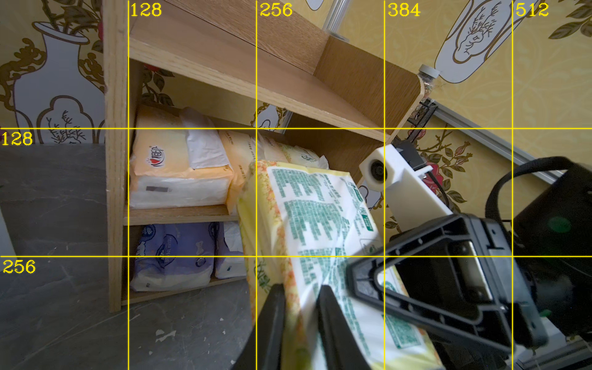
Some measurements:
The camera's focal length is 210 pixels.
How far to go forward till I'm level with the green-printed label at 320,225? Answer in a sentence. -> Moving straight along its axis, the tool tip reaches the level of the green-printed label at 320,225 after 3.0 cm.
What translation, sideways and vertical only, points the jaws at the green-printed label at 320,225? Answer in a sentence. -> Getting the TCP in line with the green-printed label at 320,225 takes 1.3 cm to the right and 1.5 cm up.
